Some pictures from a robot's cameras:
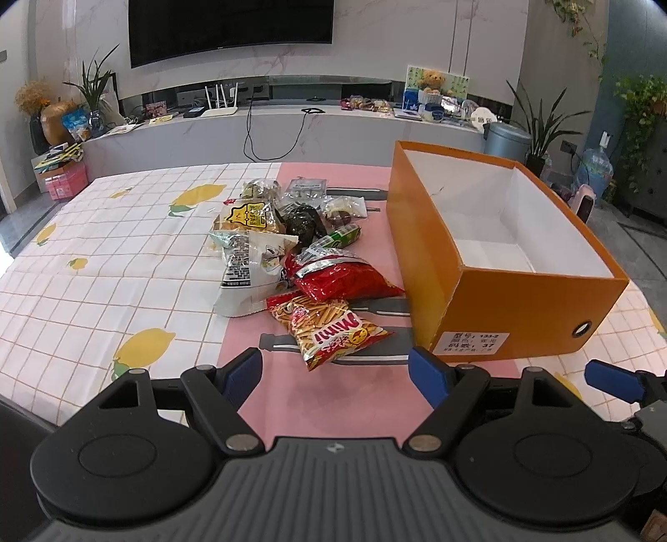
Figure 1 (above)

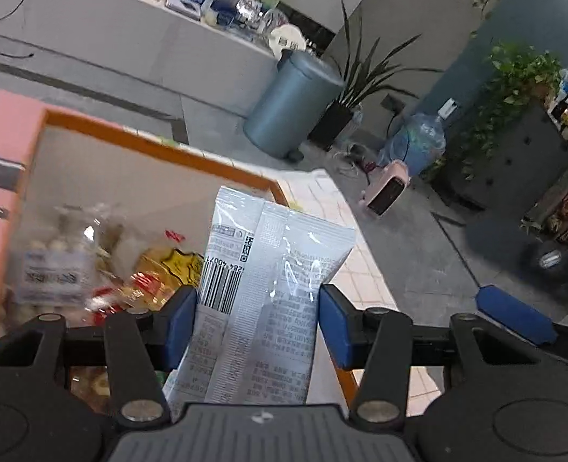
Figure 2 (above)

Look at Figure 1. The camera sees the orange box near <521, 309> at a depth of 23.1 cm.
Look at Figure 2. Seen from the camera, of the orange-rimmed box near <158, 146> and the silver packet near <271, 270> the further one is the orange-rimmed box.
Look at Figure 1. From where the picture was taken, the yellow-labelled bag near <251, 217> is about 40.0 cm away.
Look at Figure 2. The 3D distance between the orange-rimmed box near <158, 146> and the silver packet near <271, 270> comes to 19.9 cm.
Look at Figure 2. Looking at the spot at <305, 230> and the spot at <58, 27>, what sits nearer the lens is the spot at <305, 230>.
